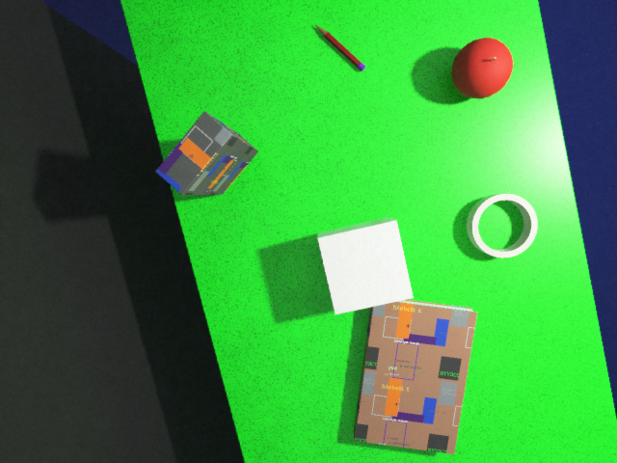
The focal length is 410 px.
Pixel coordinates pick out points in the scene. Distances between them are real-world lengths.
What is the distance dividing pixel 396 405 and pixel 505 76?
0.494m

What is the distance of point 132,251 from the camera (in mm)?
821

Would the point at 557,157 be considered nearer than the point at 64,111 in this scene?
Yes

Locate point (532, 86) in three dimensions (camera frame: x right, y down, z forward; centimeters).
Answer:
(32.7, -21.2, 59.8)

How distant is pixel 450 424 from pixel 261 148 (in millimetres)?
512

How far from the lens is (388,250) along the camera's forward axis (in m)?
0.556

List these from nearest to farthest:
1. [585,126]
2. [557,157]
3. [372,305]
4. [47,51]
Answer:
[372,305] < [557,157] < [47,51] < [585,126]

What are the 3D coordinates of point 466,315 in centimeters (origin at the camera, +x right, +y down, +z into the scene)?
(23.5, 12.5, 60.9)

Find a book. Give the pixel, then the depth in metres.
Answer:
[415, 375], 0.621 metres

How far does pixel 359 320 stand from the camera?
64.2 centimetres

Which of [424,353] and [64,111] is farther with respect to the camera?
[64,111]

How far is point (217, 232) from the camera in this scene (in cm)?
63.9

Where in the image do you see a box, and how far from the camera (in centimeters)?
(364, 265), 56.0 centimeters

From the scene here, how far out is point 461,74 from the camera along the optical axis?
0.550 metres

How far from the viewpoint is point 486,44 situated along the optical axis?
0.532 meters

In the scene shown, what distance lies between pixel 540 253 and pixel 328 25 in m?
0.465

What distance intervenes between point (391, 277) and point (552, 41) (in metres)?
1.380

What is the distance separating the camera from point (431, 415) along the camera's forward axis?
626 mm

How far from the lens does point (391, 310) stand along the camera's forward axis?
613 millimetres
